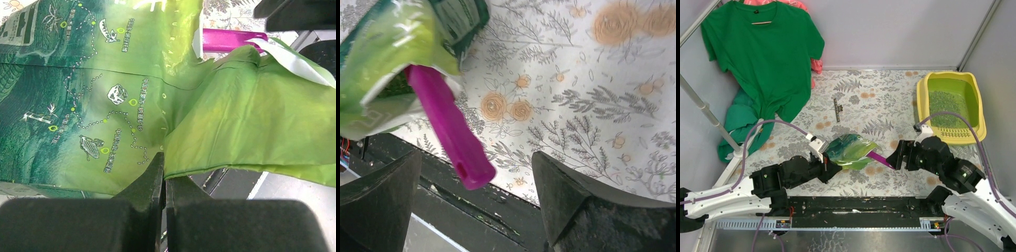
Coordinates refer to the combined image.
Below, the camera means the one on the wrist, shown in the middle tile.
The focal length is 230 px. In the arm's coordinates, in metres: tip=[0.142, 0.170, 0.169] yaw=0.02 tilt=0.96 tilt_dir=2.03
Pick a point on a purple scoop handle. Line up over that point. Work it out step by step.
Purple scoop handle: pixel (449, 128)
Going straight down, the gripper lands at: (545, 138)
Error right in the picture ≈ -0.030 m
Error up in the picture ≈ 0.018 m
Picture right, in the arm's axes = (cos(yaw), sin(yaw)) = (cos(0.02), sin(0.02)) = (1.000, 0.020)
Picture up, in the arm's axes = (-sin(yaw), cos(yaw)) = (-0.020, 1.000)
Move = error right × picture right + error up × picture up = -0.030 × (1.000, 0.020) + 0.018 × (-0.020, 1.000) = (-0.030, 0.017) m
New position = tip + move = (0.142, 0.170) + (-0.030, 0.017) = (0.112, 0.187) m
Distance to move = √((-0.030)² + 0.017²) = 0.034 m
Lined up to begin with (within 0.02 m)? 0.034 ≥ 0.02, so no
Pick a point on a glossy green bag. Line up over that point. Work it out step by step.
Glossy green bag: pixel (384, 58)
Going straight down, the gripper lands at: (545, 138)
Error right in the picture ≈ -0.089 m
Error up in the picture ≈ 0.077 m
Picture right, in the arm's axes = (cos(yaw), sin(yaw)) = (cos(0.02), sin(0.02)) = (1.000, 0.020)
Picture up, in the arm's axes = (-sin(yaw), cos(yaw)) = (-0.020, 1.000)
Move = error right × picture right + error up × picture up = -0.089 × (1.000, 0.020) + 0.077 × (-0.020, 1.000) = (-0.091, 0.075) m
New position = tip + move = (0.142, 0.170) + (-0.091, 0.075) = (0.051, 0.245) m
Distance to move = √((-0.091)² + 0.075²) = 0.118 m
Lined up to begin with (within 0.02 m)? 0.118 ≥ 0.02, so no
